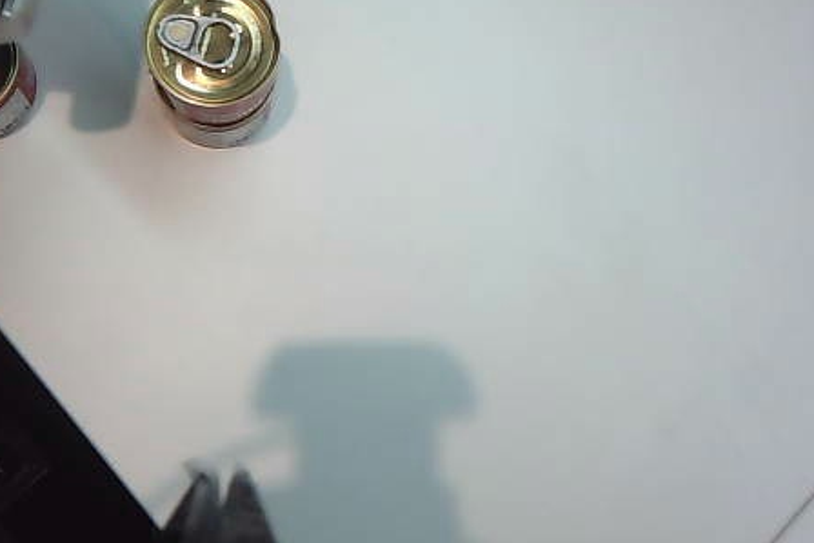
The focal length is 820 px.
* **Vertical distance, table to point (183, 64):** 9.5 cm
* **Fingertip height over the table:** 27.7 cm
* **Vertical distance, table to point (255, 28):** 10.7 cm
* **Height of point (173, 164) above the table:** 0.0 cm
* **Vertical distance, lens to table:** 37.9 cm
